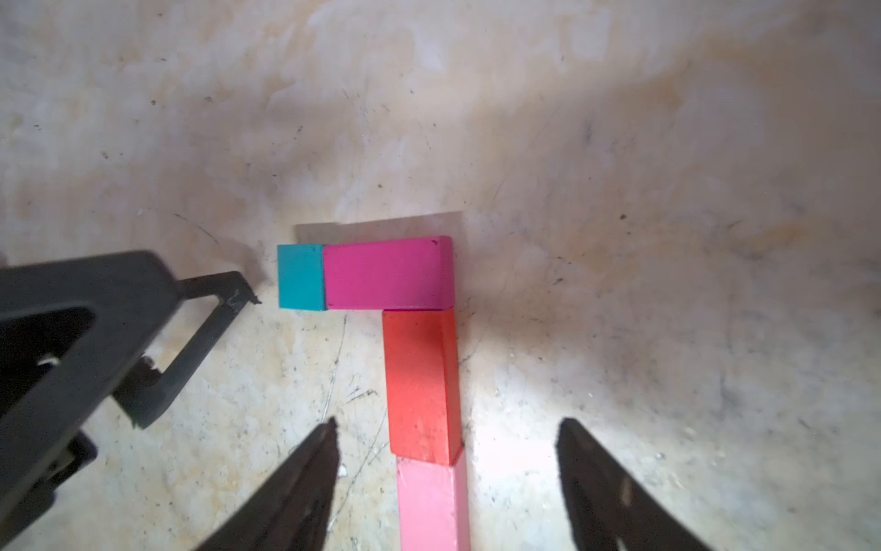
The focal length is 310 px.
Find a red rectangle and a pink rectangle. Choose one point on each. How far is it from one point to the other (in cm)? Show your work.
Red rectangle: pixel (417, 334), depth ~ 13.0 cm
Pink rectangle: pixel (383, 274), depth ~ 13.4 cm
Gap in the image plane ~ 2.8 cm
Depth gap = 13.4 - 13.0 = 0.4 cm
Total distance = sqrt(gap in the image plane**2 + depth gap**2) = sqrt(2.8**2 + 0.4**2) = 2.8 cm
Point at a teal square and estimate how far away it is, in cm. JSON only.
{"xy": [301, 259], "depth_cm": 15.0}
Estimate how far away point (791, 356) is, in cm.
9.9
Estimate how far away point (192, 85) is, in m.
0.197
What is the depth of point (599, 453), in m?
0.078
